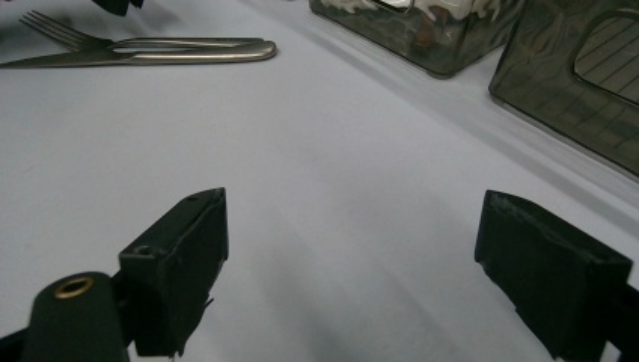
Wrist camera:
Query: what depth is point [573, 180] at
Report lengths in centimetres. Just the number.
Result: 15.5
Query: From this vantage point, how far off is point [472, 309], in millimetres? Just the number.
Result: 122
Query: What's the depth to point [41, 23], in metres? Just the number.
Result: 0.291
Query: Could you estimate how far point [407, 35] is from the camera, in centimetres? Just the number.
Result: 21.2
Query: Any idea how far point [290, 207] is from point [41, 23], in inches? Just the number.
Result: 12.2
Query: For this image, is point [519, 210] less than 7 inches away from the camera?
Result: yes
